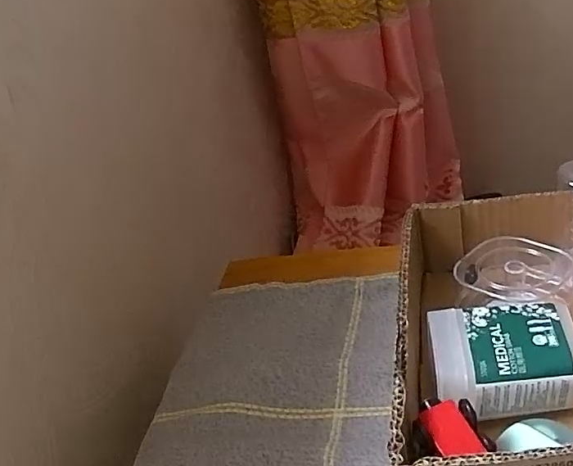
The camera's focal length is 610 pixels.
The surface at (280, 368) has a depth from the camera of 42.8 centimetres.
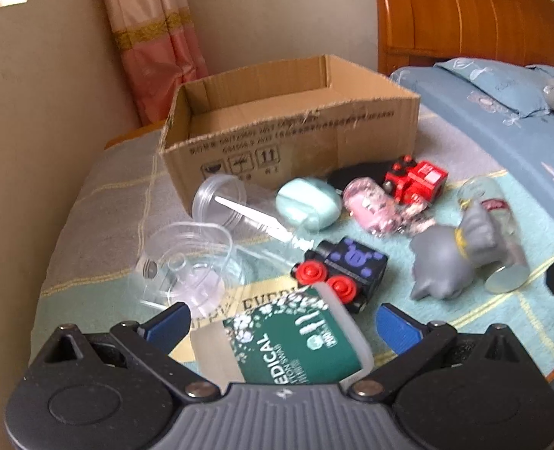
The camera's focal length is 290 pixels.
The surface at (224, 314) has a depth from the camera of 19.4 centimetres.
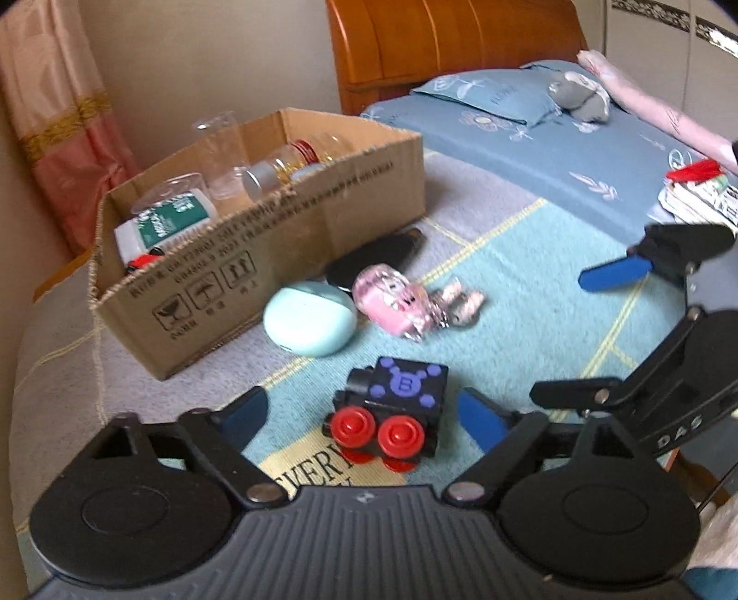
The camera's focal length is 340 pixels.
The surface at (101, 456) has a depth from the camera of 6.3 centimetres.
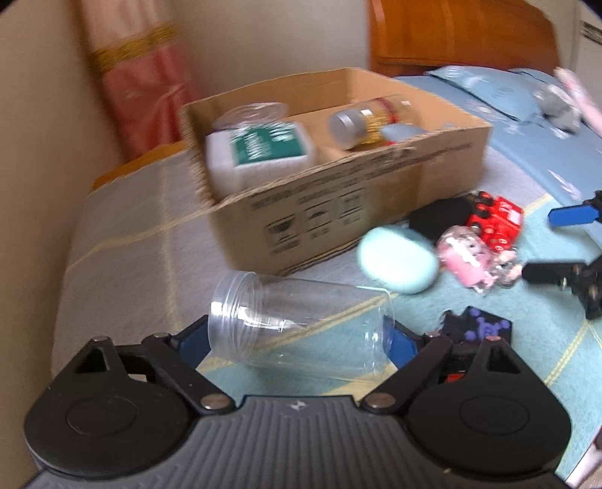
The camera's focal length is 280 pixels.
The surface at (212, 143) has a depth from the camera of 21.8 centimetres.
